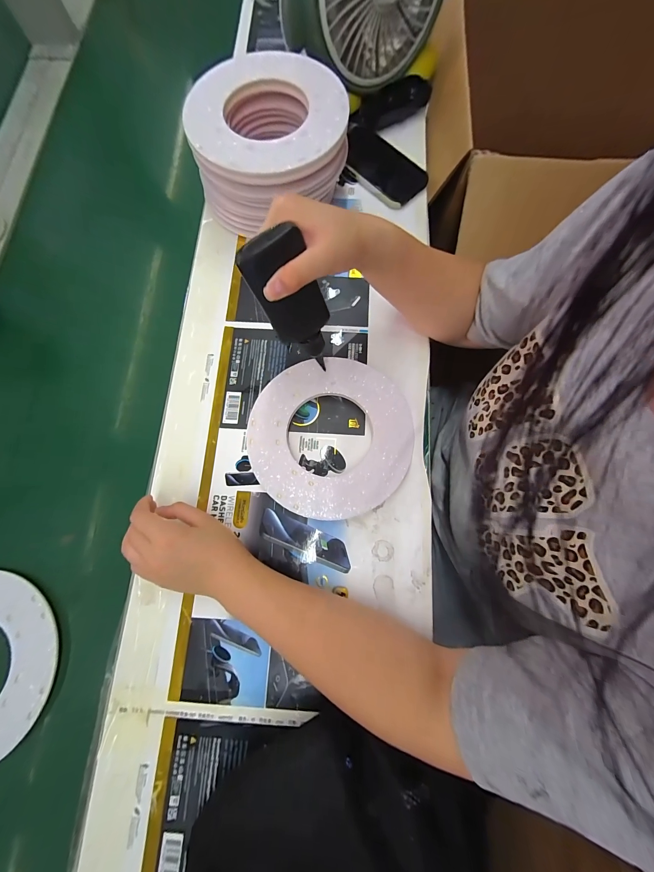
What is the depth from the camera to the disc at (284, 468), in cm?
36.3
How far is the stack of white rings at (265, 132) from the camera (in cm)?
40.8
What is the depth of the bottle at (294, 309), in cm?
27.2
